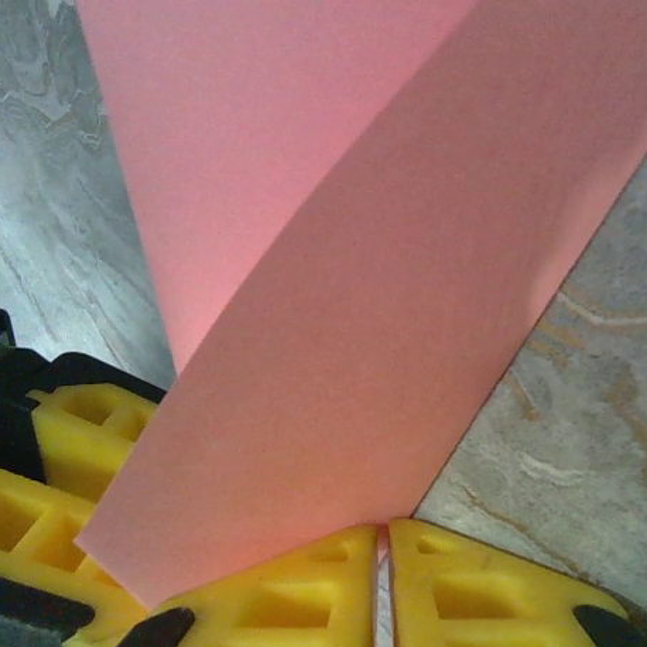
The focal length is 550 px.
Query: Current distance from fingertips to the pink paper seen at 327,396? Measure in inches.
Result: 1.3 inches.
